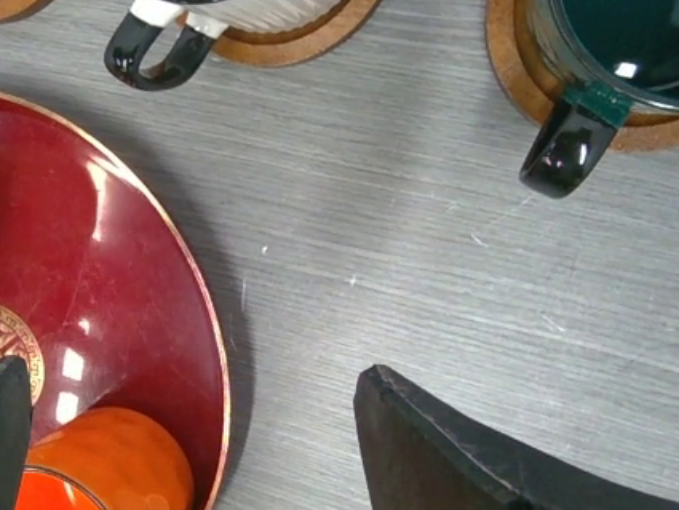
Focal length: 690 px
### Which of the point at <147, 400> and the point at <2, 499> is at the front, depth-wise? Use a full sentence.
Looking at the point at <147, 400> and the point at <2, 499>, the camera sits closer to the point at <2, 499>.

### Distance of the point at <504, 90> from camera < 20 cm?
No

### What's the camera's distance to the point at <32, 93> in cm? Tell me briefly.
The point at <32, 93> sits 33.7 cm from the camera.

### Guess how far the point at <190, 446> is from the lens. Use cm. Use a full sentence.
The camera sees the point at <190, 446> at a depth of 34.8 cm.

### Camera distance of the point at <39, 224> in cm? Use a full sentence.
Along the camera's viewing axis, the point at <39, 224> is 34.4 cm out.

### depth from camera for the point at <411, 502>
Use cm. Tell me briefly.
The point at <411, 502> sits 11.1 cm from the camera.

